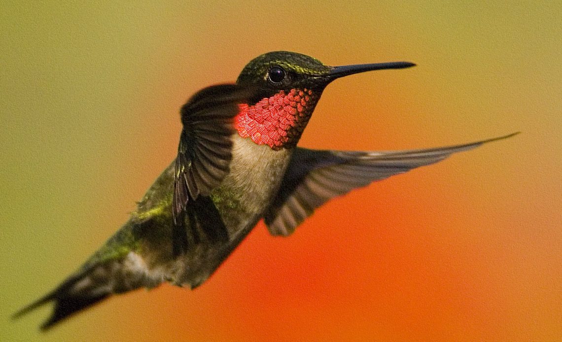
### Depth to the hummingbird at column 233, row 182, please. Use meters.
I'd say 0.159 meters.

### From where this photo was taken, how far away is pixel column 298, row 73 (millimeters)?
The camera is 150 millimeters from pixel column 298, row 73.

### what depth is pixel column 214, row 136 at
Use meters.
That's 0.138 meters.

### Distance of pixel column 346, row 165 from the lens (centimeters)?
I'd estimate 18.2 centimeters.

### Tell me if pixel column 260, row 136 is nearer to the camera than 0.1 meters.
no

